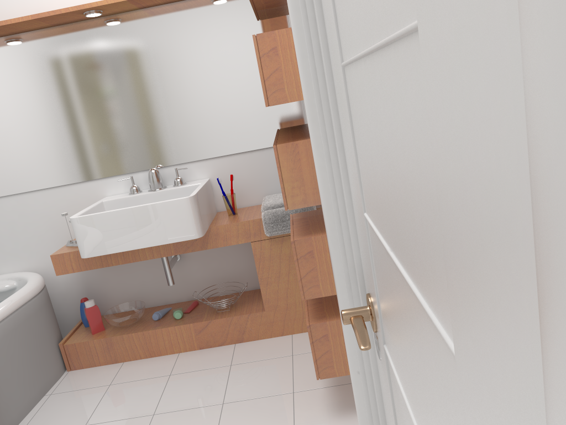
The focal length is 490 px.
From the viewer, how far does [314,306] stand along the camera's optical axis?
2069mm

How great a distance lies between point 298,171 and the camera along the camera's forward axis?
1778 mm

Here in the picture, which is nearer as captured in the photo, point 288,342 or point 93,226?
point 93,226

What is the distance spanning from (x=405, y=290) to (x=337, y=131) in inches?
15.4

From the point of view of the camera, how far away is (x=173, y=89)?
284cm

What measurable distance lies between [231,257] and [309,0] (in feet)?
7.86

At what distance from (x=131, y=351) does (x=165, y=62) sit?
168cm

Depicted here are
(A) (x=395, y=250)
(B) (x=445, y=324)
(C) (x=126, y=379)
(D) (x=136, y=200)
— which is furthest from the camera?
(D) (x=136, y=200)

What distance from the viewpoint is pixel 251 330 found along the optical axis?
281 centimetres

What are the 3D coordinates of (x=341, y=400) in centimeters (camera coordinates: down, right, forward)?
(82, 26, 215)

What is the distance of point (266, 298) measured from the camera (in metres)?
2.76

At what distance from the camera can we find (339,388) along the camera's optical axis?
223 cm

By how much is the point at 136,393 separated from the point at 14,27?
2028mm

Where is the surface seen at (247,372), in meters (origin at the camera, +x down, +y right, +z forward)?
(0.82, -0.18, 2.51)

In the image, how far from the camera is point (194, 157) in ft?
9.62

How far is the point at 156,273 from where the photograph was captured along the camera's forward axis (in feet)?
10.2

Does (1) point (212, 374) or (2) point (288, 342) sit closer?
(1) point (212, 374)

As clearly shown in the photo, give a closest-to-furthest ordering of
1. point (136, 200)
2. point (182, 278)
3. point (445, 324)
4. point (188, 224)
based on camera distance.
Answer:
point (445, 324) < point (188, 224) < point (136, 200) < point (182, 278)

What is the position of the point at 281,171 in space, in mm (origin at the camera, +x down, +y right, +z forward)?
(-148, -5, 1783)

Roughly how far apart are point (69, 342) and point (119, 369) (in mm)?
350

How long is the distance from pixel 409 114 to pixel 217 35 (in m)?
2.64

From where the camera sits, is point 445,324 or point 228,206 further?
point 228,206

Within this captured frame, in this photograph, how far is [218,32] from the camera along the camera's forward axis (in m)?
2.77
